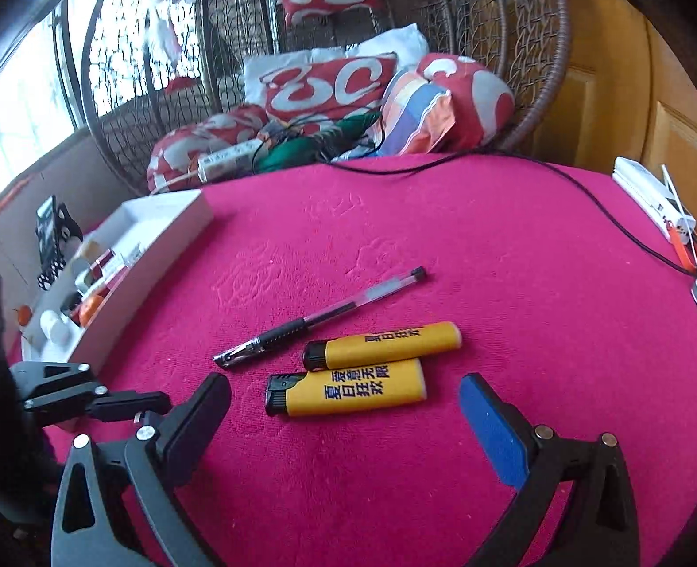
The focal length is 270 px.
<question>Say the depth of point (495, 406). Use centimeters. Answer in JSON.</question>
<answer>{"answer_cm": 7.9}</answer>
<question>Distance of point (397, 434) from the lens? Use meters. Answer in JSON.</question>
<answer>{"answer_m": 0.113}</answer>
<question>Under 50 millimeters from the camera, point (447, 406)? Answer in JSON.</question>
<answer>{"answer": false}</answer>
